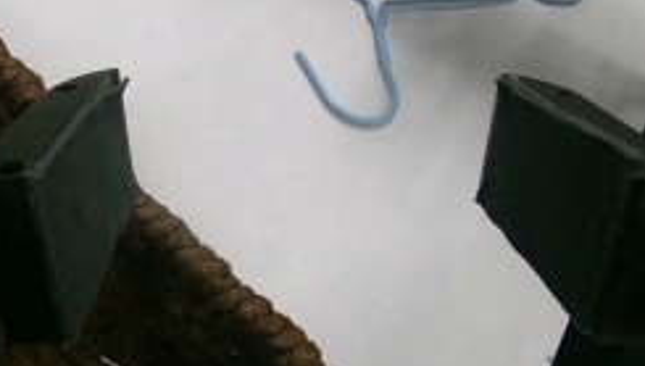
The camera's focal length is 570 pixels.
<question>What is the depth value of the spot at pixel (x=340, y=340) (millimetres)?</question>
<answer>246 mm</answer>
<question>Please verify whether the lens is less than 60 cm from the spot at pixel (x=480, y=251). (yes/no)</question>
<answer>yes</answer>
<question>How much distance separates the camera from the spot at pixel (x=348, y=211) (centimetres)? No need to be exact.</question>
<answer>28 cm</answer>
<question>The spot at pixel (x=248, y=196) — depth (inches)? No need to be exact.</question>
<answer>10 in</answer>
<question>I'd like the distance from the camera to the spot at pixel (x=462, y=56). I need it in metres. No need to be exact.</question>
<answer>0.38 m</answer>
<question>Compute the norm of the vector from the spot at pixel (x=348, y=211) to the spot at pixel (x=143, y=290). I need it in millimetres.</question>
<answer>161 mm</answer>
